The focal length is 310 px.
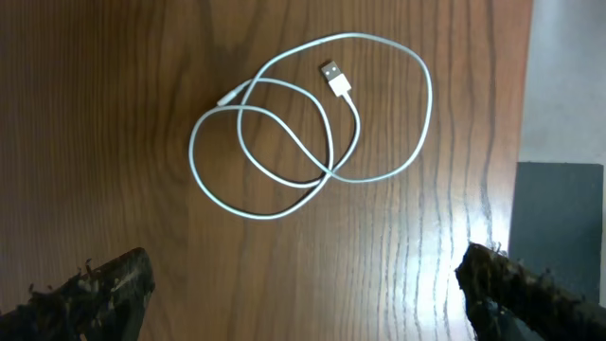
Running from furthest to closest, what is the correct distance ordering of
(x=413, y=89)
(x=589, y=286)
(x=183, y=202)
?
(x=589, y=286) → (x=183, y=202) → (x=413, y=89)

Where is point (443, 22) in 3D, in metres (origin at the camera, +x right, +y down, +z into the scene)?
(0.114, -0.116, 0.242)

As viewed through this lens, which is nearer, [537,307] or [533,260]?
[537,307]

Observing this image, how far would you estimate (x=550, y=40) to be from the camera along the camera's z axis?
3.286ft

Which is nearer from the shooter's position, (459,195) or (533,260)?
(459,195)

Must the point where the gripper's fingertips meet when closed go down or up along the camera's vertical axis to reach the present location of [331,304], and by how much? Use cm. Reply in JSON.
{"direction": "down", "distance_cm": 8.2}

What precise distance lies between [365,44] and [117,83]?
213mm

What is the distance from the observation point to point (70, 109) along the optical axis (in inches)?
10.60

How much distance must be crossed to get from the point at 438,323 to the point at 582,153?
1.123 metres

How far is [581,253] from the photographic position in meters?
1.025

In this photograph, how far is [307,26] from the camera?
0.818 feet

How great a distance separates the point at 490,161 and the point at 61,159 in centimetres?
36.9

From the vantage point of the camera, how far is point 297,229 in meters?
0.261

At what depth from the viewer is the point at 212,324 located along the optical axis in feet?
0.895

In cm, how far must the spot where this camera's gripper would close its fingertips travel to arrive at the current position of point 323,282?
18.0

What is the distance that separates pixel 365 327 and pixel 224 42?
26.9cm

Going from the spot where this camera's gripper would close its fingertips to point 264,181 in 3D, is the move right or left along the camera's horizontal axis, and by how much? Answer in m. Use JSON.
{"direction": "left", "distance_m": 0.030}

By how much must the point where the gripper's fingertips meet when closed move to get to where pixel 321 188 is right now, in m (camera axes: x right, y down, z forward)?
(0.018, -0.018, 0.163)

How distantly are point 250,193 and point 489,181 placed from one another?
19.6cm

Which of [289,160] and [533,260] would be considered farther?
[533,260]

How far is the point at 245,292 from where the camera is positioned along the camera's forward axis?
0.881 ft

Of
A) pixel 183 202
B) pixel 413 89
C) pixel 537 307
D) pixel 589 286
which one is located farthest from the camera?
pixel 589 286

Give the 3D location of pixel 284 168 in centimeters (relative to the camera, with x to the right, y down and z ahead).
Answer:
(-1.3, -0.1, 25.9)

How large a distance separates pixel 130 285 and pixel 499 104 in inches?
10.75

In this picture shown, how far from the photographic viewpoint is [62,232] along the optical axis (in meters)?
0.278

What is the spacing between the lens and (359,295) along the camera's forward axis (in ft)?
0.857

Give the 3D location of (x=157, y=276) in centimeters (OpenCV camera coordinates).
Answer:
(-12.8, 9.6, 27.4)
